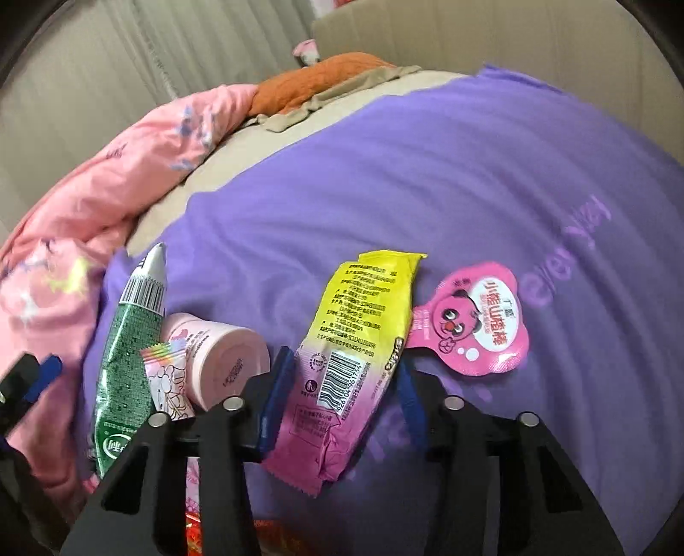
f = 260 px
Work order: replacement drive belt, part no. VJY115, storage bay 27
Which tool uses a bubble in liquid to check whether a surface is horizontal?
A spirit level
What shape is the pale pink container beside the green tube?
It is a short cylinder with a round end.
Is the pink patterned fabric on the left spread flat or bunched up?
It is bunched up.
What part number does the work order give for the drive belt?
VJY115
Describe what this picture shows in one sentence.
A black gripper reaches over a purple cloth where several small packaged items lie, with pink and orange fabrics behind them.
Find the distance between the purple sheet at (427,180) and the camera.
Approximately 199mm.
